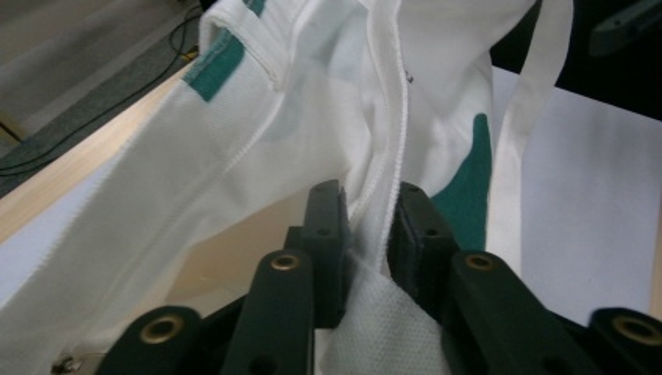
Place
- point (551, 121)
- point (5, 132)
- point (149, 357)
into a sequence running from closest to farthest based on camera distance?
point (149, 357)
point (551, 121)
point (5, 132)

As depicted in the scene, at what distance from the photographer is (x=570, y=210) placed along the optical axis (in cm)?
33.1

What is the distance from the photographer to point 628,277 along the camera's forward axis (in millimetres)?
298

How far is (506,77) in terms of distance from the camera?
1.383 ft

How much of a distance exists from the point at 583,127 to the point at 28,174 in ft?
4.98

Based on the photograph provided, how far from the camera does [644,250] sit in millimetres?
311

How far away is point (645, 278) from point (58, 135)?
5.286ft

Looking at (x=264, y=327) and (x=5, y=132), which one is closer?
(x=264, y=327)

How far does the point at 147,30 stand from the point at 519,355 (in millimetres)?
1935

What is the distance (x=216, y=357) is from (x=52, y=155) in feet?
4.87

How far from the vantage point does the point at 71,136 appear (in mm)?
1234

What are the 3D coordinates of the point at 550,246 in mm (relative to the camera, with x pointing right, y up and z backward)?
(201, -54, -309)

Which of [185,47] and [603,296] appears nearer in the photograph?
[603,296]

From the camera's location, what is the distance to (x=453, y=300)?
0.230ft

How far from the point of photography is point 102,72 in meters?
1.43

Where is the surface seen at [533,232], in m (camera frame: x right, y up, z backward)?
(0.189, -0.041, -0.316)

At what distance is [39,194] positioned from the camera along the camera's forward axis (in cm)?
34.6
